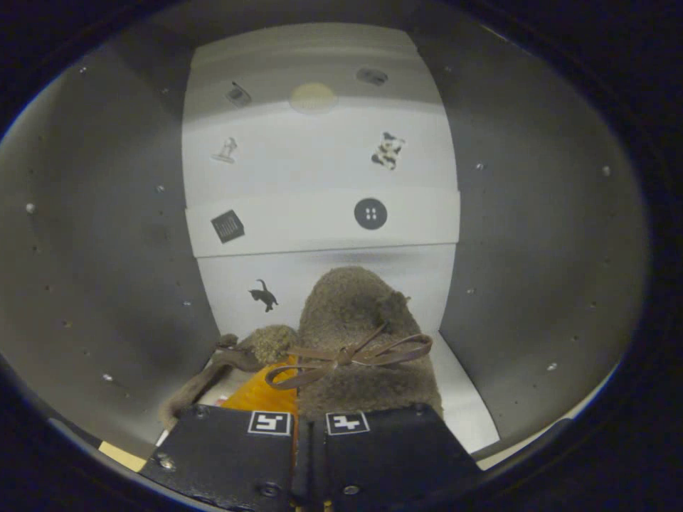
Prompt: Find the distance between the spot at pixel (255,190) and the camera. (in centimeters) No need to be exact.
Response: 25cm

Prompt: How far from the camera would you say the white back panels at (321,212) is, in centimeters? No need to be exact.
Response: 27cm

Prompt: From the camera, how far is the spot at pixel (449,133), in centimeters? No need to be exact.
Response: 25cm

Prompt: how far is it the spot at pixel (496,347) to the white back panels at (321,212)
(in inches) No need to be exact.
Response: 11in

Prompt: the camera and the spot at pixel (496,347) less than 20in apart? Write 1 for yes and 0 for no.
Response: 1

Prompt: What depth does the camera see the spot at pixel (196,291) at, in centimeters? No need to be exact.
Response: 27cm

